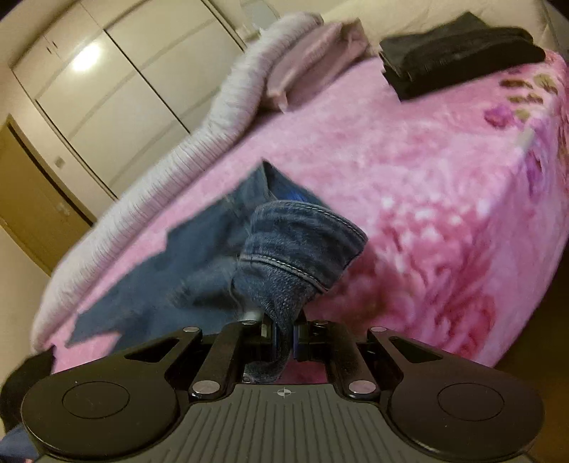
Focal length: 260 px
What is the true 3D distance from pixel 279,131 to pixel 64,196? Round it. ~2.18 m
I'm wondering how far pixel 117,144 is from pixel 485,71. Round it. ~2.41 m
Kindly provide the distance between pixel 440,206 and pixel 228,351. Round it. ~0.24 m
